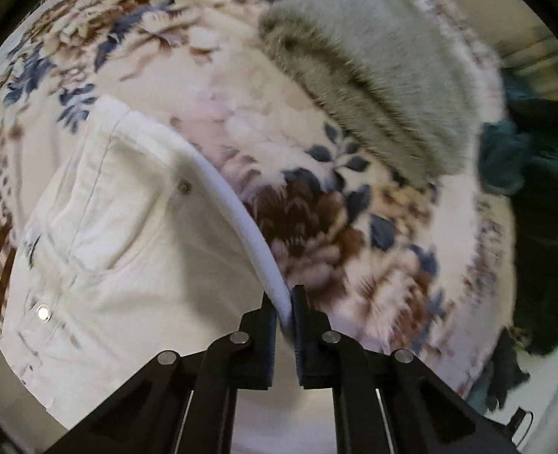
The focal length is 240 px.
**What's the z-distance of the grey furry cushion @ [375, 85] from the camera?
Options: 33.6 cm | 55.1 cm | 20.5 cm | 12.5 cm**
20.5 cm

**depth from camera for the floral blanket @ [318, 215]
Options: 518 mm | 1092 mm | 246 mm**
246 mm

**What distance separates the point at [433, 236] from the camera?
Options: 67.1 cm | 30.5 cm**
30.5 cm

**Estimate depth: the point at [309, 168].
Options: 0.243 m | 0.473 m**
0.243 m

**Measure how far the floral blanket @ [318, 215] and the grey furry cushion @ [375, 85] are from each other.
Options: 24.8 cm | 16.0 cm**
16.0 cm

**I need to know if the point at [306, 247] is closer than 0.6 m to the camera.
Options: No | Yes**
Yes

